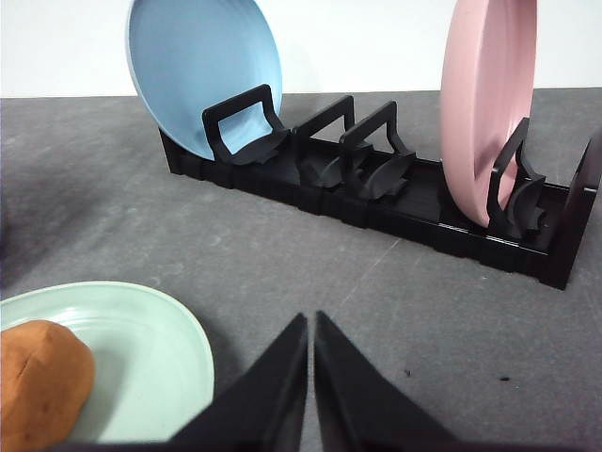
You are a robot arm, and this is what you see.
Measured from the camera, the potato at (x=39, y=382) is 19.6 cm away.
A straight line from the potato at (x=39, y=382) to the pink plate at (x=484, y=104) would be 32.8 cm long.
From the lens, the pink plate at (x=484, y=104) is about 32.0 cm away.
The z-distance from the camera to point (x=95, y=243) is 37.8 cm.
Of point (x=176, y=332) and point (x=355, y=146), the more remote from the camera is point (x=355, y=146).
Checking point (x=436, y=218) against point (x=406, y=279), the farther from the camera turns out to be point (x=436, y=218).
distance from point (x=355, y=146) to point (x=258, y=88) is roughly 17.3 cm
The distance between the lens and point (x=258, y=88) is 47.9 cm.
